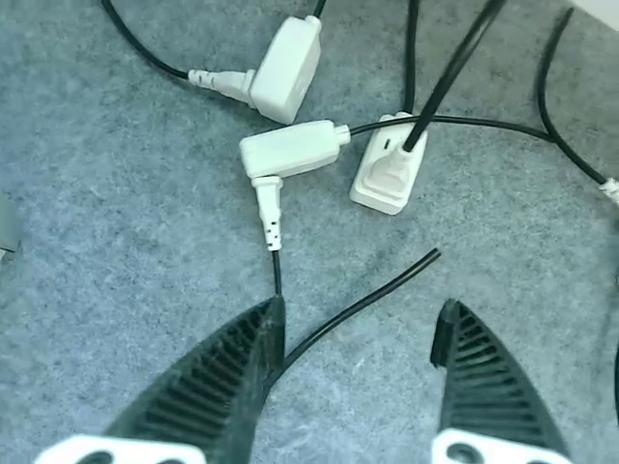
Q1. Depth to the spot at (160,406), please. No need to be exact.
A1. 3 in

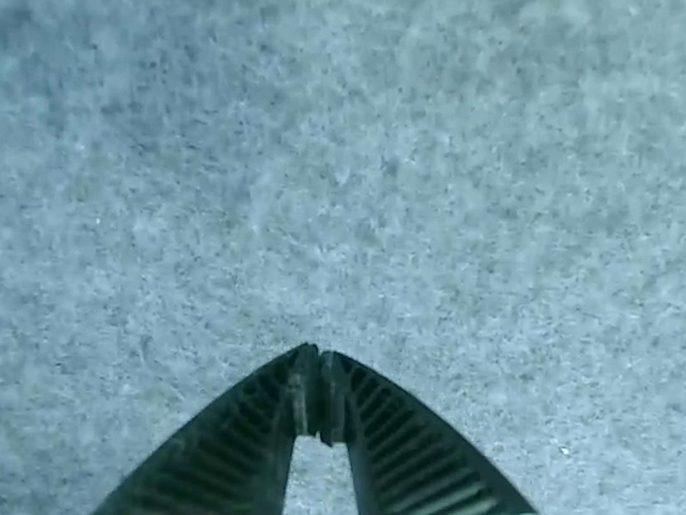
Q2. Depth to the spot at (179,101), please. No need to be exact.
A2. 6 in

